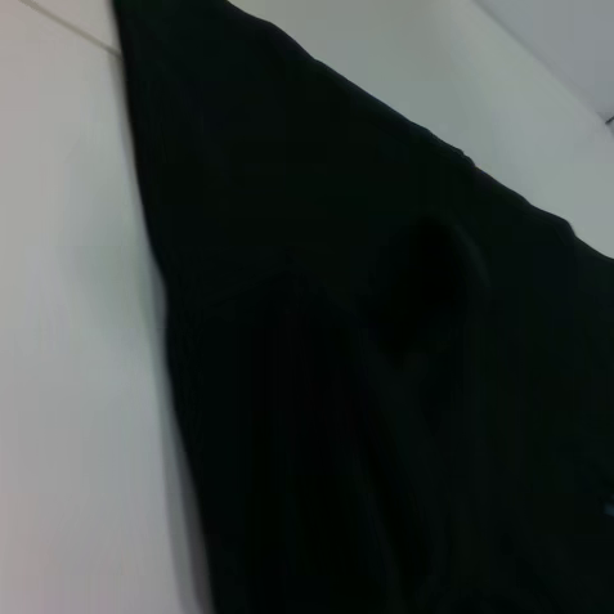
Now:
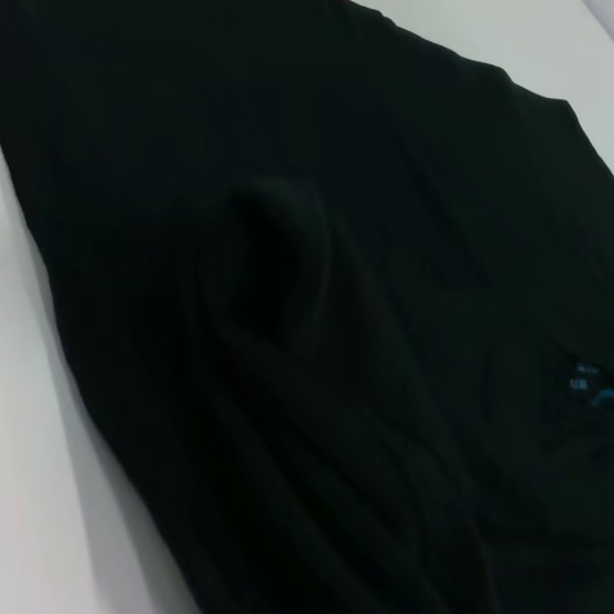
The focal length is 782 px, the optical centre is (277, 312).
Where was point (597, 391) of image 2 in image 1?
out of view
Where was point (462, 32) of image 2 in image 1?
[520, 172]
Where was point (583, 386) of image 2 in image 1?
out of view
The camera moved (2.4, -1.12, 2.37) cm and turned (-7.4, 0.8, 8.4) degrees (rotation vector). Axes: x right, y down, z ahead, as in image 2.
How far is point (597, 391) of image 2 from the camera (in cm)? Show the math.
Same point in image 1: out of view, so can't triangulate
Depth by eye ≈ 39.2 cm
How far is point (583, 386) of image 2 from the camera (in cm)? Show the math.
Same point in image 1: out of view, so can't triangulate
Depth by eye ≈ 38.6 cm
